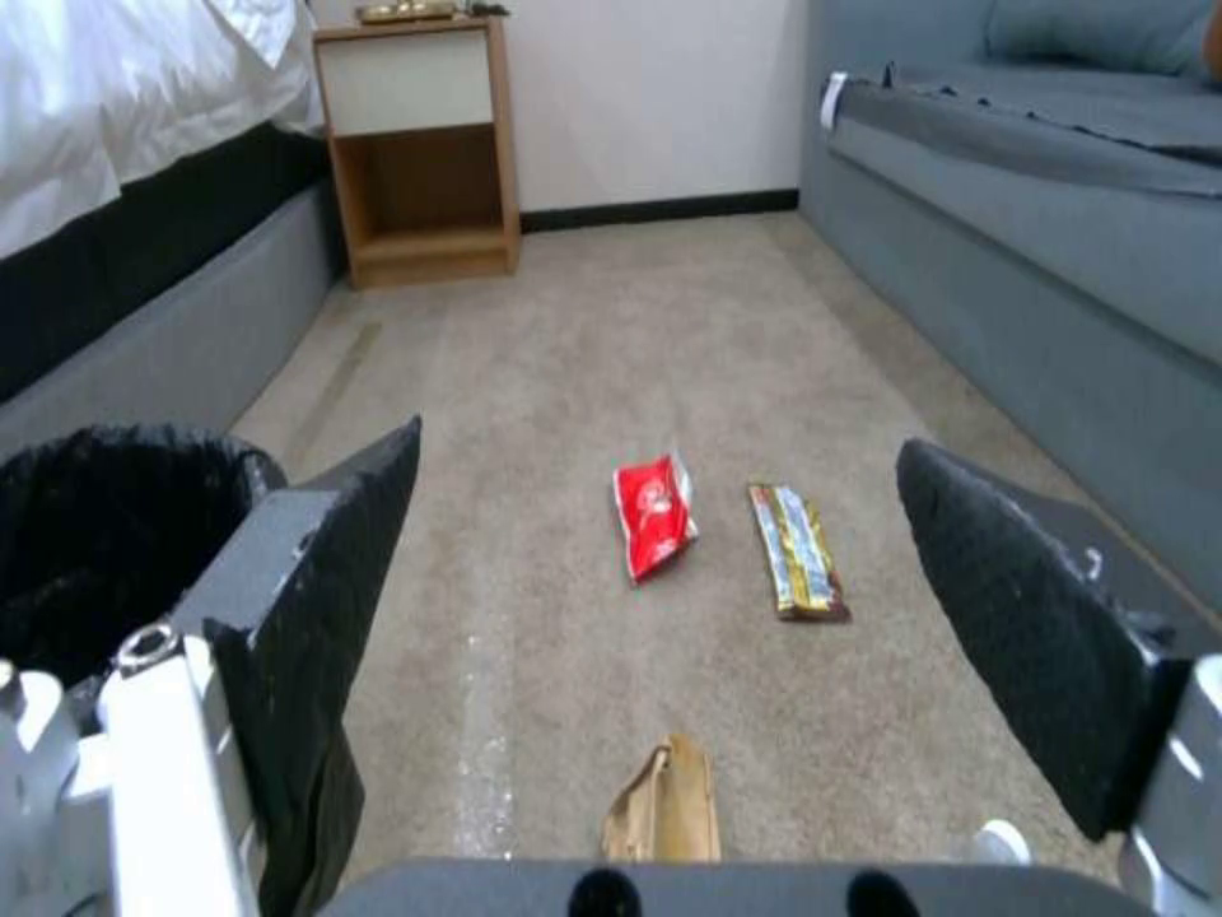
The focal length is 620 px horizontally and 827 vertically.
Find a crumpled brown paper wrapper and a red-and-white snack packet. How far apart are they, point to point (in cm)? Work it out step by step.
Crumpled brown paper wrapper: at (663, 805), depth ~ 46.4 cm
Red-and-white snack packet: at (656, 515), depth ~ 73.0 cm
Difference in the image plane ~ 14.5 cm
Depth difference = 73.0 - 46.4 = 26.6 cm
Straight-line distance = sqrt(difference in the image plane**2 + depth difference**2) = sqrt(14.5**2 + 26.6**2) = 30.3 cm
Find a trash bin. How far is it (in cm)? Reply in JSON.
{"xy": [91, 535], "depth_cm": 41.1}
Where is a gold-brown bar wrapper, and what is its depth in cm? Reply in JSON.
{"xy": [797, 553], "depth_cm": 70.3}
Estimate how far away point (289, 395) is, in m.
1.111
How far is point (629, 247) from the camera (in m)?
1.646
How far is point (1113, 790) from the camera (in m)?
0.078
